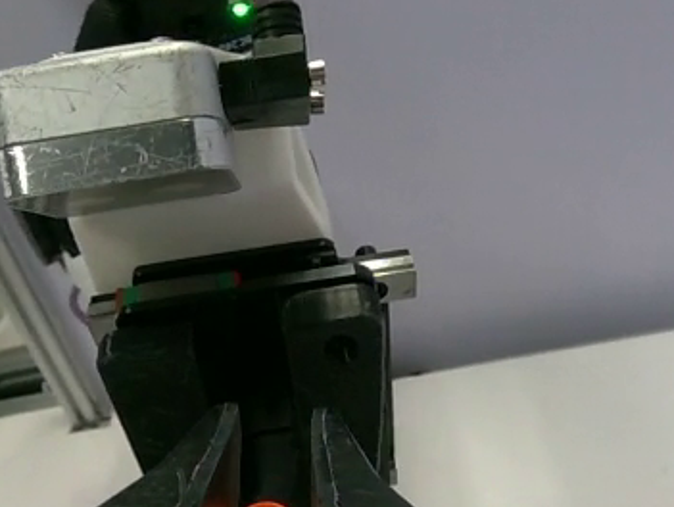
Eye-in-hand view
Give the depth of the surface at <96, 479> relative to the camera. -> About 73.7 cm.
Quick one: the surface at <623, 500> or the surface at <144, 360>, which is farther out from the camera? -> The surface at <623, 500>.
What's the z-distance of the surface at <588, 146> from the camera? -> About 71.6 cm.
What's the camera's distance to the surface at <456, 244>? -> About 76.0 cm.
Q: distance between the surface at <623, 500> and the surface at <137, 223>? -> About 53.2 cm.
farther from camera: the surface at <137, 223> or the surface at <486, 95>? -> The surface at <486, 95>.
